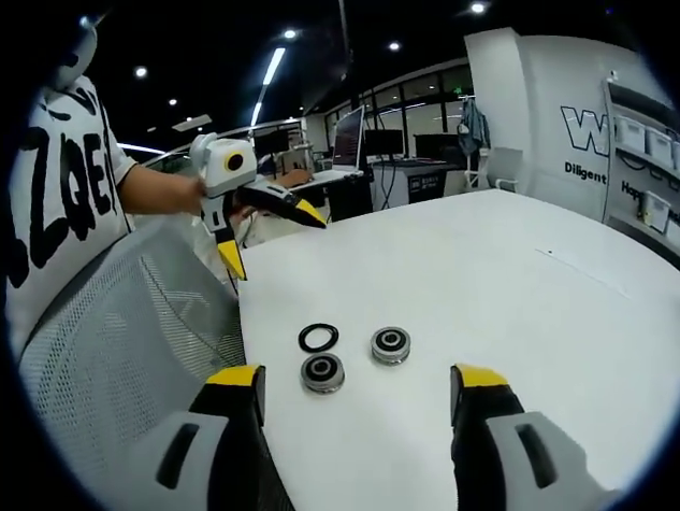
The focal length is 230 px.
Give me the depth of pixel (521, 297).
25.4 centimetres
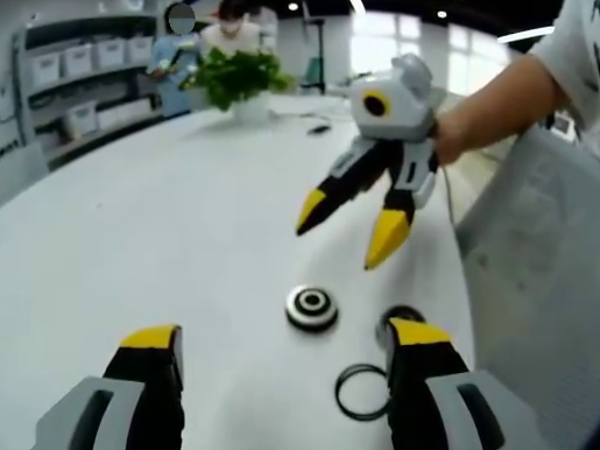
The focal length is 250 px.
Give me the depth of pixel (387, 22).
328.6 centimetres
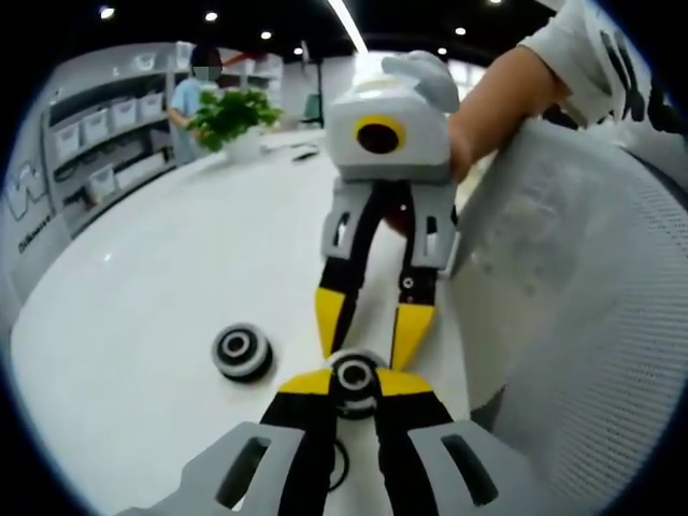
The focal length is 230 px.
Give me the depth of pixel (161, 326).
16.0 centimetres
